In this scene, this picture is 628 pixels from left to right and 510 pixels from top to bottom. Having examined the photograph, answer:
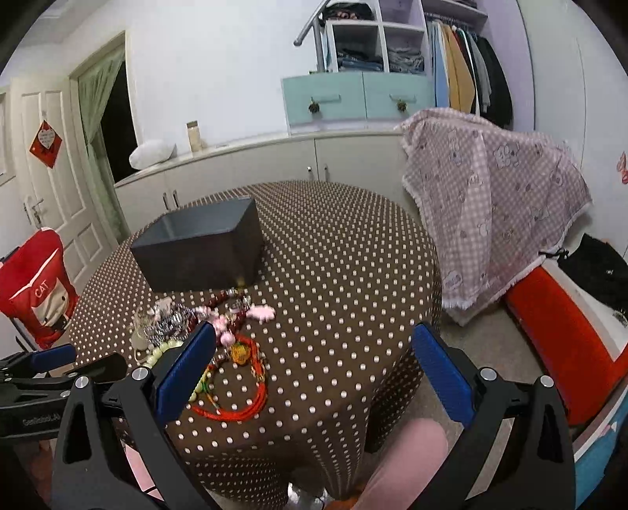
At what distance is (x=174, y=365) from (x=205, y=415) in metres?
0.10

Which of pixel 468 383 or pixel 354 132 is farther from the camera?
pixel 354 132

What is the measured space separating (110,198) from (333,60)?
2.34m

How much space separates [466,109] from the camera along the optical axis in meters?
0.83

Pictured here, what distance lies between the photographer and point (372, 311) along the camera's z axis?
0.674 feet

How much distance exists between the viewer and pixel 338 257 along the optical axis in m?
0.28

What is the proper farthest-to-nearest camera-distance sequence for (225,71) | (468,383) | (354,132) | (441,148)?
(225,71)
(354,132)
(441,148)
(468,383)

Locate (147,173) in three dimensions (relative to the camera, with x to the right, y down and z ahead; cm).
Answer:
(-86.1, -42.5, 98.9)

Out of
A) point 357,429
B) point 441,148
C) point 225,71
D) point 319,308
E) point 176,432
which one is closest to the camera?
point 176,432

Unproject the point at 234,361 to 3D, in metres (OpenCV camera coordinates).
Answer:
(-0.061, 0.082, 0.169)

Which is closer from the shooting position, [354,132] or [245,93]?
[354,132]

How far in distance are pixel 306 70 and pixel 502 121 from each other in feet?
3.72

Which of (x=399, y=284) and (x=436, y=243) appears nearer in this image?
(x=399, y=284)

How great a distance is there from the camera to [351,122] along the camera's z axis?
1.01 m

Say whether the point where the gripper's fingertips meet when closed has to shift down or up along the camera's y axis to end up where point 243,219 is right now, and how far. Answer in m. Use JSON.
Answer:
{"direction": "up", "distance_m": 0.074}

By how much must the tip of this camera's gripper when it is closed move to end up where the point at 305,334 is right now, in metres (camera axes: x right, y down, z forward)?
(-0.008, 0.028, 0.063)

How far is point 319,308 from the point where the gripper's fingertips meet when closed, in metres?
0.09

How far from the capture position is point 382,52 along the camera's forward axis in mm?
811

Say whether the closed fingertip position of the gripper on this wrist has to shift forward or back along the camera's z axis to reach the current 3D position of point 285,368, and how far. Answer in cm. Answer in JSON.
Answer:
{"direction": "forward", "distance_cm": 3.7}

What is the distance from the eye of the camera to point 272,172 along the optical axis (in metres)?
1.03

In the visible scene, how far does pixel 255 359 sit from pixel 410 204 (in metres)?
1.14

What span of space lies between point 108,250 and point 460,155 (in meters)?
2.69

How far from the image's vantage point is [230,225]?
220mm

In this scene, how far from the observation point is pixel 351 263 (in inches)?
10.41

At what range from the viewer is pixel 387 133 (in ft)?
3.08

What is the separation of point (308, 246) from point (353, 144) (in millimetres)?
836

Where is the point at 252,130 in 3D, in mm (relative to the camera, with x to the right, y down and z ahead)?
(-372, -769, 1308)
